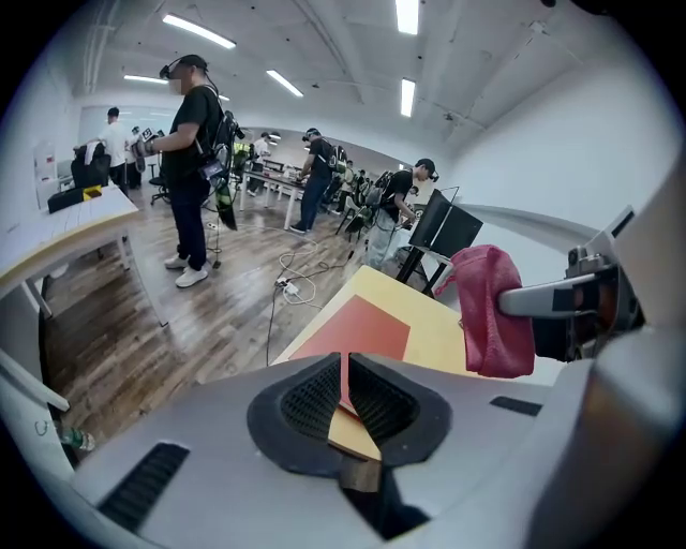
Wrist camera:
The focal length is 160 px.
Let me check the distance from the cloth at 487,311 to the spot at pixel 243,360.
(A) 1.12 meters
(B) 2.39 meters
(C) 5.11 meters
A
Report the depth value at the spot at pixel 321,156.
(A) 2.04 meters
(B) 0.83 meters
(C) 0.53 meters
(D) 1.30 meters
A
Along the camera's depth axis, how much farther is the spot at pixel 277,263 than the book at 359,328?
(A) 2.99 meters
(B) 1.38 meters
B
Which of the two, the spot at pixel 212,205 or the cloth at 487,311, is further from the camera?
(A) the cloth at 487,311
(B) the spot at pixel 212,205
B
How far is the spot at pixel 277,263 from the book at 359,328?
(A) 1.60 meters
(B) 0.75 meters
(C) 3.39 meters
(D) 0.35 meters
A
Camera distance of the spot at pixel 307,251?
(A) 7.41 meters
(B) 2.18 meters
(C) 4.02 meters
B
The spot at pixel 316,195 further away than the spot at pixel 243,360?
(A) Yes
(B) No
A
